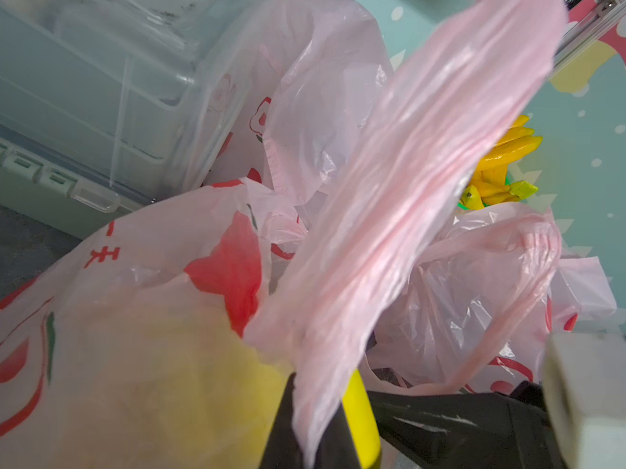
the spot at pixel <564, 282> z-depth: 381 millimetres
the spot at pixel <593, 365> z-depth: 96 millimetres
the spot at pixel <563, 216> z-depth: 691 millimetres
the spot at pixel <479, 408> z-depth: 162 millimetres
the spot at pixel <59, 244> z-depth: 283 millimetres
the spot at pixel <245, 84> z-depth: 332 millimetres
camera-to-spot at pixel <3, 111> distance: 181 millimetres
direct distance the spot at pixel <479, 408>–the spot at pixel <593, 365>: 81 millimetres
